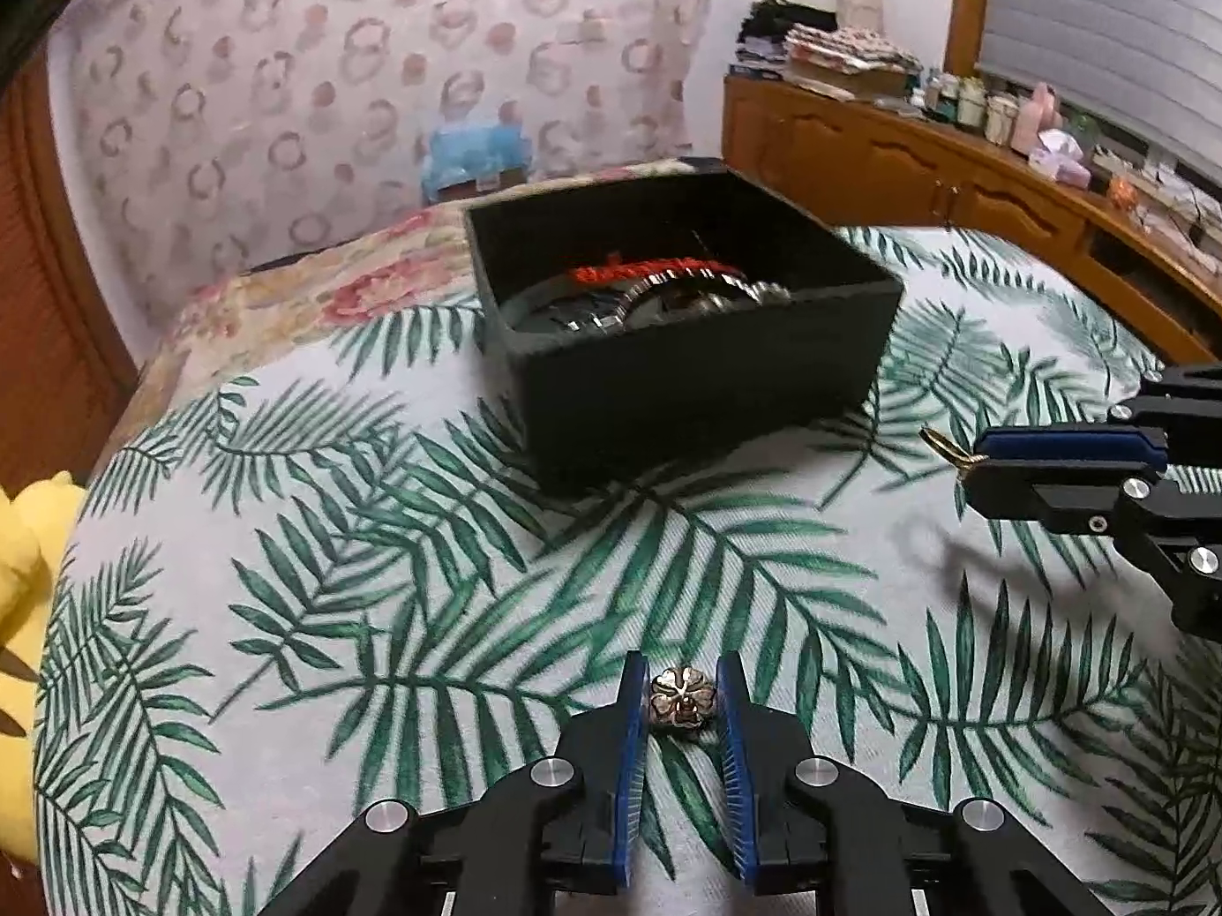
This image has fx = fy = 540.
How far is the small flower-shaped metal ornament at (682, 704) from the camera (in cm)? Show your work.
Real span ≈ 1.6 cm
Edges: (682, 667), (682, 731)
Span in the image = 731 - 667 = 64 px
Depth = focal length * real span / span in the image = 540 * 1.6 / 64 = 13.5 cm
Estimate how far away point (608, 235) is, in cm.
22.1
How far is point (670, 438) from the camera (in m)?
0.17
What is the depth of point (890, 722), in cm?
13.1
